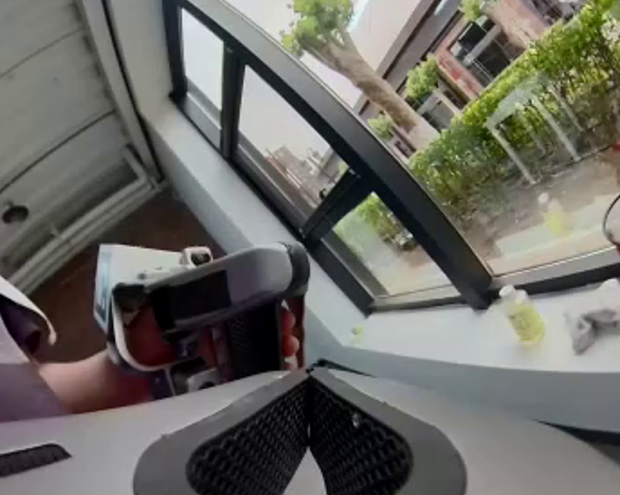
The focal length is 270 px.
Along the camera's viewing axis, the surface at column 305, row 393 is 9.8 cm out.
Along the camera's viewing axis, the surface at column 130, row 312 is 14.9 cm out.
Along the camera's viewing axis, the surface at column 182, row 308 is 13.8 cm out.
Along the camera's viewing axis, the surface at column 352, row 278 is 139.4 cm out.
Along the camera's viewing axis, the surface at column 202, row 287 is 13.5 cm out.
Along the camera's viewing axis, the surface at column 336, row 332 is 130.5 cm out.
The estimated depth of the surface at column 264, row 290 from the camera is 12.4 cm.
